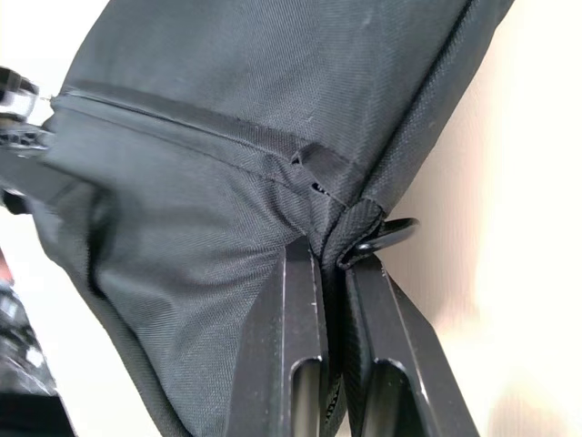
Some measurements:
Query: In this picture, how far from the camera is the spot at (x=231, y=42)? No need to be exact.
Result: About 131 millimeters
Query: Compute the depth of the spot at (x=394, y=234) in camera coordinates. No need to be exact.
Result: About 80 millimeters
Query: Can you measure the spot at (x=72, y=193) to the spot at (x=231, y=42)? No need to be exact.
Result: About 116 millimeters
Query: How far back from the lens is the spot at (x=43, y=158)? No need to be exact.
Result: About 243 millimeters
